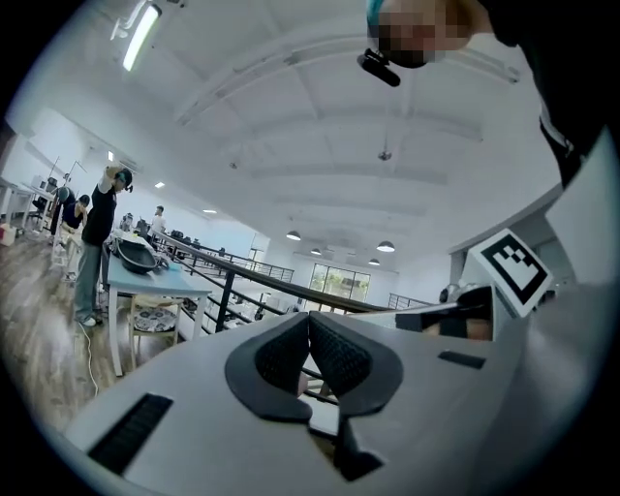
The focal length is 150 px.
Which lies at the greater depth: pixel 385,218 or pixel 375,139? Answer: pixel 385,218
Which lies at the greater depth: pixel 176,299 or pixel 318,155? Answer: pixel 318,155
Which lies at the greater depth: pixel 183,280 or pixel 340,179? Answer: pixel 340,179
